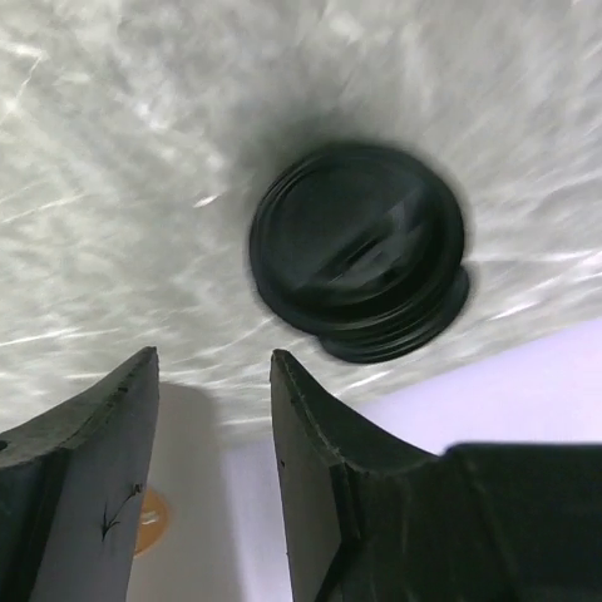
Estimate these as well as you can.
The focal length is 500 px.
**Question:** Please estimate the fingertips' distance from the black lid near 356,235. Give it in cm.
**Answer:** 10 centimetres.

